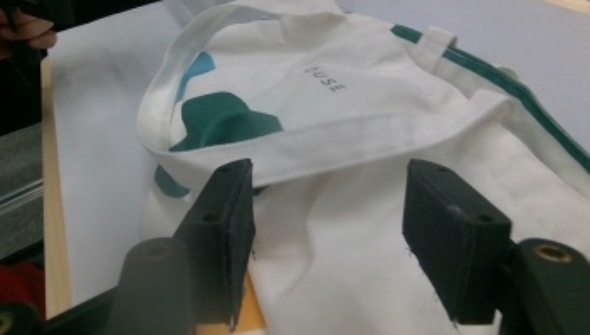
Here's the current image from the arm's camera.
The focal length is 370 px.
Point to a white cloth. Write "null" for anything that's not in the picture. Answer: (335, 214)
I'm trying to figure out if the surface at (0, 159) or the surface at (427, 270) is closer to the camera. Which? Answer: The surface at (427, 270).
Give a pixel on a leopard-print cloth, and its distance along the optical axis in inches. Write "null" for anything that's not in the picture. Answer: null
